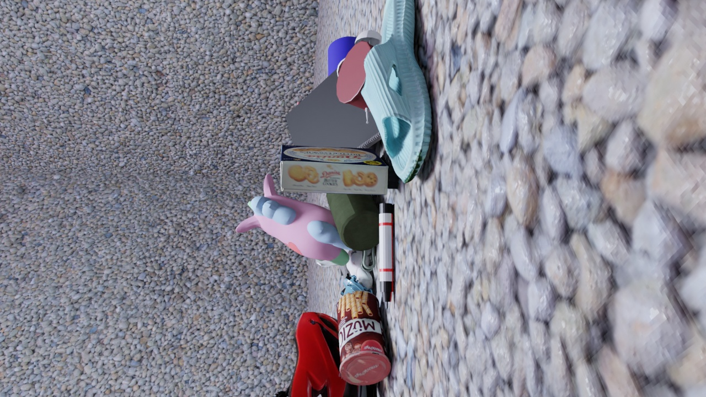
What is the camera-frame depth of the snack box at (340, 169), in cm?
72.7
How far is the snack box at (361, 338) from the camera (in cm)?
74.4
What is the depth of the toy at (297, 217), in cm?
88.7
